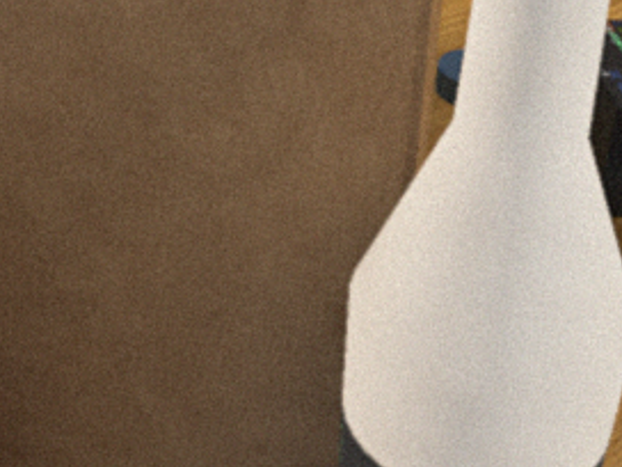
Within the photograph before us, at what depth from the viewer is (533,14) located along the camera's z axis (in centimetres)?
23.8

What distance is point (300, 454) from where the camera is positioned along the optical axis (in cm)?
38.8

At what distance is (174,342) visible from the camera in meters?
0.37

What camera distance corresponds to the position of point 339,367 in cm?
36.4
